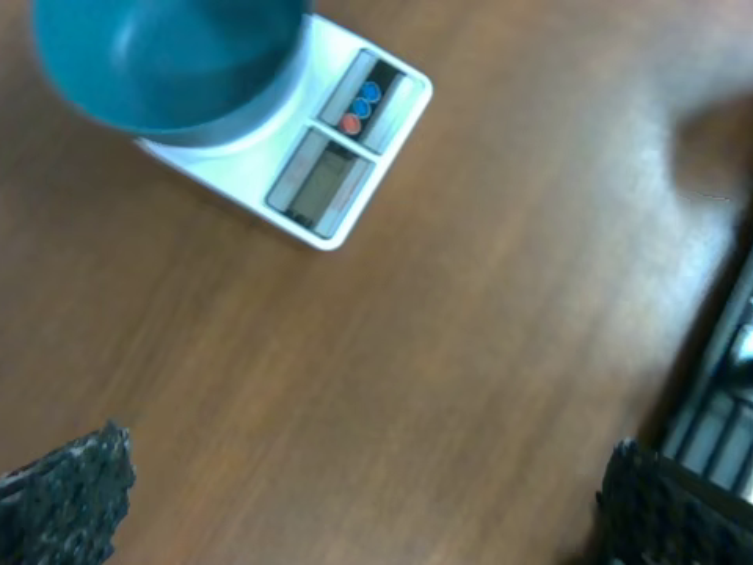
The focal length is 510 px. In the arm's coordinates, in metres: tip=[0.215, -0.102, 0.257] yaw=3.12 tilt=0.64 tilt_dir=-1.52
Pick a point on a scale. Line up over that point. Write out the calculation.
Scale: pixel (300, 171)
Going straight down, the gripper lands at: (392, 399)
Offset right in the picture ≈ -0.066 m
Offset up in the picture ≈ 0.160 m
Picture right, in the arm's axes = (cos(yaw), sin(yaw)) = (cos(3.12), sin(3.12)) = (-1.000, 0.022)
Picture up, in the arm's axes = (-sin(yaw), cos(yaw)) = (-0.022, -1.000)
Move = offset right × picture right + offset up × picture up = -0.066 × (-1.000, 0.022) + 0.160 × (-0.022, -1.000) = (0.062, -0.161) m
New position = tip + move = (0.215, -0.102) + (0.062, -0.161) = (0.277, -0.263) m
Length of the move = √(0.062² + (-0.161)²) = 0.173 m
Already lined up (within 0.02 m)? 0.173 ≥ 0.02, so no
